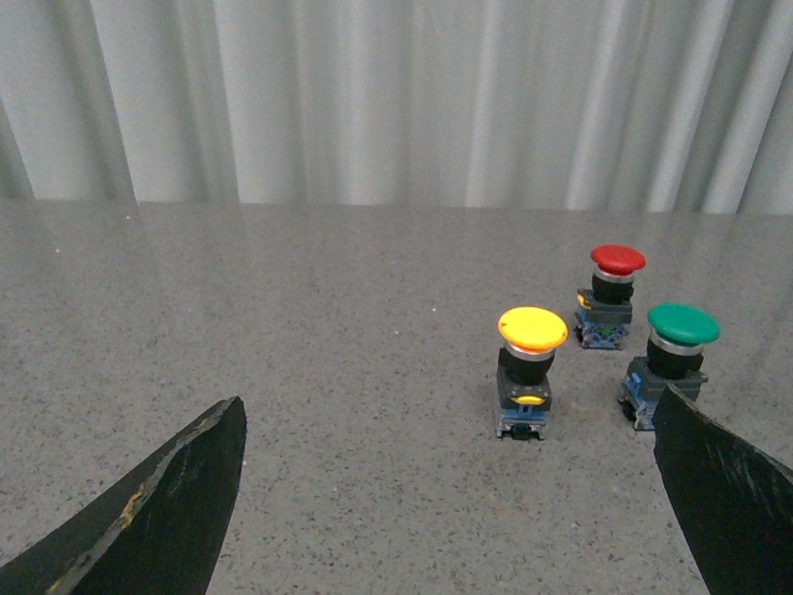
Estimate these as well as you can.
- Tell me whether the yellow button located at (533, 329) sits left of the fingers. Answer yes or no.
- no
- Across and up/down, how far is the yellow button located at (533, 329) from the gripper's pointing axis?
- right 6.8cm and down 8.1cm
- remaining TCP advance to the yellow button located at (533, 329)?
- about 15.6cm
